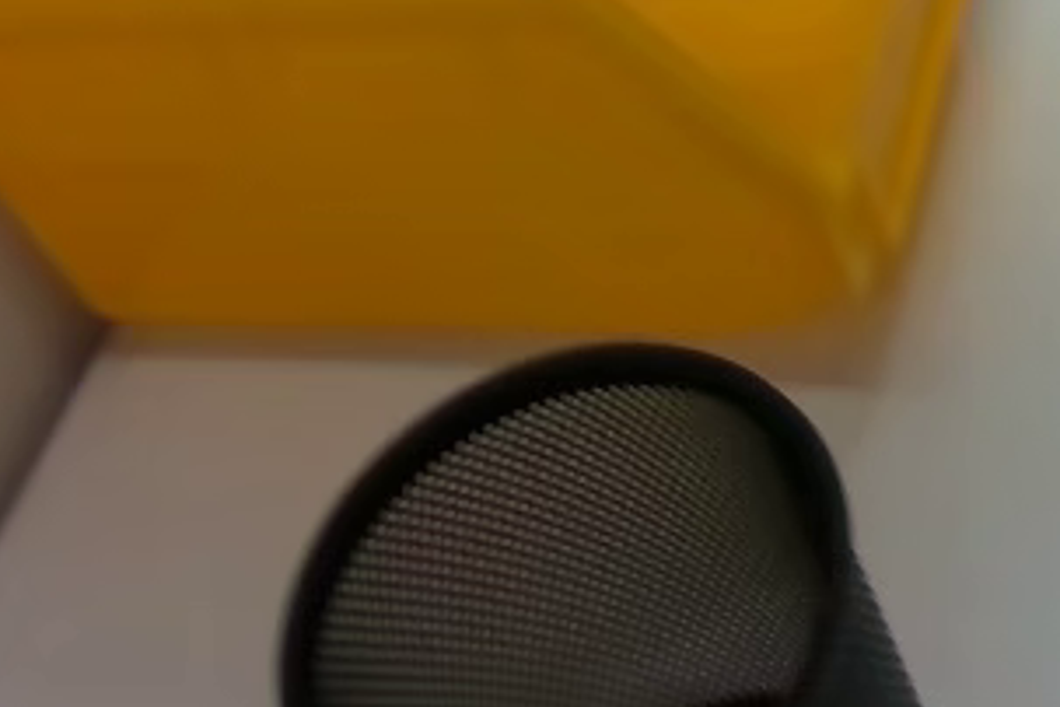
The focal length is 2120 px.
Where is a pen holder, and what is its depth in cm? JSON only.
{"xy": [589, 649], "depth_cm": 35.6}
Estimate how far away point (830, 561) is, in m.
0.287
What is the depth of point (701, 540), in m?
0.343
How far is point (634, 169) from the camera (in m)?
0.410
